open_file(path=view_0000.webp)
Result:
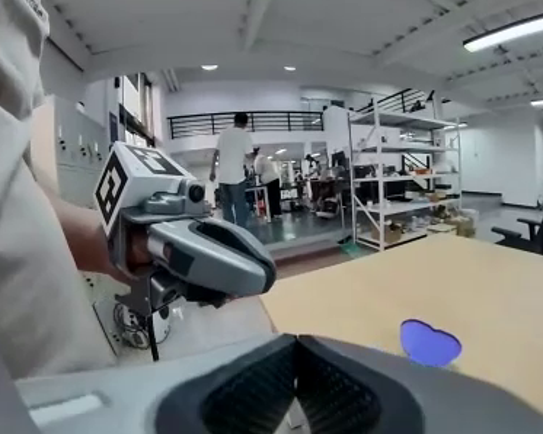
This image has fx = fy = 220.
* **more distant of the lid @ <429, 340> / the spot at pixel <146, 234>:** The lid @ <429, 340>.
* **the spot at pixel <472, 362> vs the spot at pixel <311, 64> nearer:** The spot at pixel <472, 362>.
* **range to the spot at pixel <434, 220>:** 316.5cm.
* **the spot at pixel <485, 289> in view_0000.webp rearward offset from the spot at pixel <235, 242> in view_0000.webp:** 23.1cm.
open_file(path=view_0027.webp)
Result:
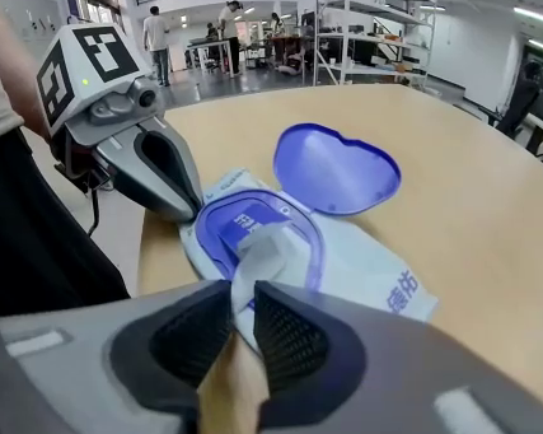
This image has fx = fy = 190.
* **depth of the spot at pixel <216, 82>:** 305.2cm.
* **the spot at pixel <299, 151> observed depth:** 17.3cm.
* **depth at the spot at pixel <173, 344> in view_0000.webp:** 158.0cm.
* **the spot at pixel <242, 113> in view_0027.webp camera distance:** 41.4cm.
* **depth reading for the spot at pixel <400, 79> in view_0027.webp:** 269.2cm.
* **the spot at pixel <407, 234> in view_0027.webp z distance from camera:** 18.8cm.
